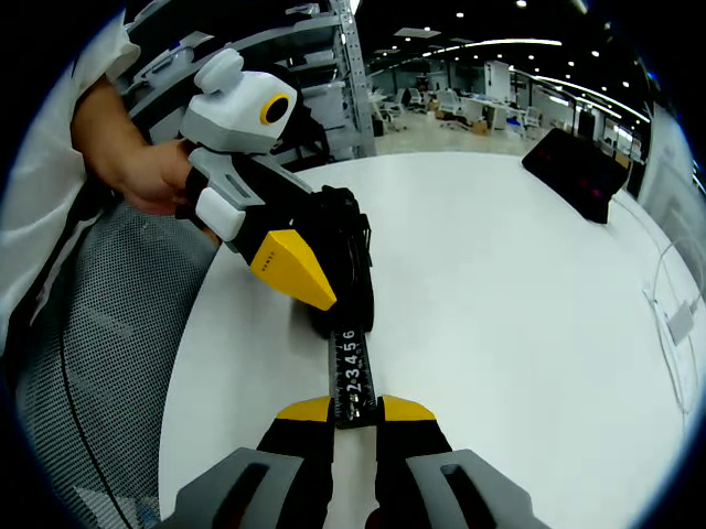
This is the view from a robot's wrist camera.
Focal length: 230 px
camera to the surface at [407, 389] distance pls
Its depth is about 0.135 m.
Taking depth into account, what's the distance between the blade at [350, 369] and the surface at [345, 455]?
Roughly 0.056 m in a straight line.
Please determine how far apart the surface at [450, 144] and the surface at [226, 236] are.
Somewhere around 3.097 m.
The surface at [345, 455] vs the surface at [450, 144], which is nearer the lens?
I'd say the surface at [345, 455].
What's the camera depth reading for the blade at [350, 369]?
Close to 0.125 m.
Which is more close to camera, the surface at [226, 236] or the surface at [487, 211]?
Should be the surface at [226, 236].
Could you estimate how far the surface at [365, 366] is from the camera?
It's 0.126 m away.
